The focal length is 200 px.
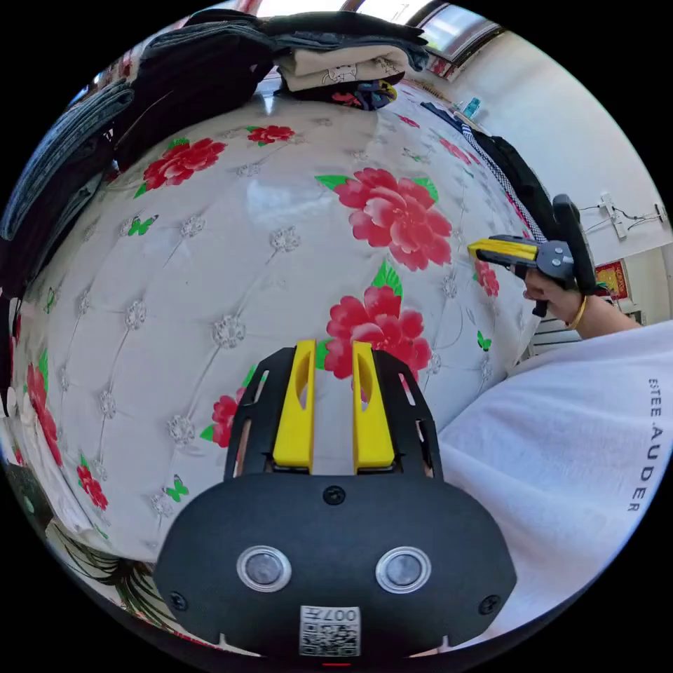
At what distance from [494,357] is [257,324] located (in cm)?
47.0

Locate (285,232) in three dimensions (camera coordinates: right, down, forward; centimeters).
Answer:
(-8.1, -16.8, 27.1)

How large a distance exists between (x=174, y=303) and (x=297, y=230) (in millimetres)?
214

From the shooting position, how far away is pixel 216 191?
0.25 metres

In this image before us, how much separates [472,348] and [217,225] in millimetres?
507

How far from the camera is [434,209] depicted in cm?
37.2

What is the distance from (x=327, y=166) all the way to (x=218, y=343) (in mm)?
393

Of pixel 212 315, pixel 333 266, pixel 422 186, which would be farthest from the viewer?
pixel 422 186

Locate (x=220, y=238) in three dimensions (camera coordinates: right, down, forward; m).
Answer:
(-0.179, -0.156, 0.243)

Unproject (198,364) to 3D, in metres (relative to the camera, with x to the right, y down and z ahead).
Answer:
(-0.185, 0.029, 0.221)

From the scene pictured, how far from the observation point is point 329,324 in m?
0.27

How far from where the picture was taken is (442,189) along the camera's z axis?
39.9cm

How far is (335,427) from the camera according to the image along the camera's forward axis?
25.9 centimetres

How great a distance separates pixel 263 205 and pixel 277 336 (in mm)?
223

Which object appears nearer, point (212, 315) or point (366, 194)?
point (212, 315)

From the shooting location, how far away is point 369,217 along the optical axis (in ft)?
1.03

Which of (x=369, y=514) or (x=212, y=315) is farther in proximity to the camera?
(x=212, y=315)

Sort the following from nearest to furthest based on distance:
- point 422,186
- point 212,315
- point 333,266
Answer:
point 212,315 → point 333,266 → point 422,186

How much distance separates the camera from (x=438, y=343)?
32.1 centimetres

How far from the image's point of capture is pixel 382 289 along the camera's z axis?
0.30 meters

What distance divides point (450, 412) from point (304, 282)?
0.33m

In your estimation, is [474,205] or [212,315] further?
[474,205]

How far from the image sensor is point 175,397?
20.6 cm
